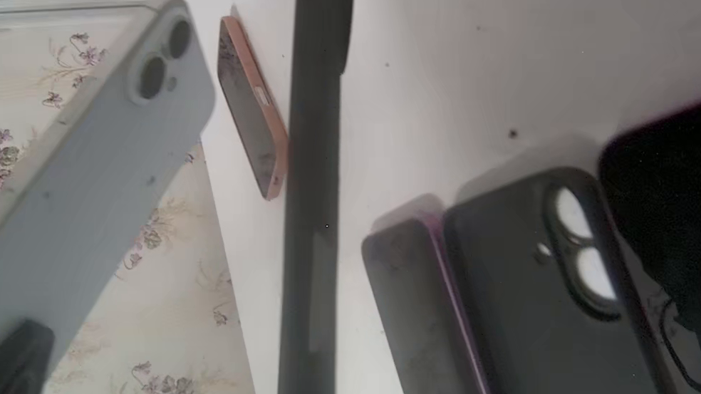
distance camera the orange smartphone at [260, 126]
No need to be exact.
about 39cm
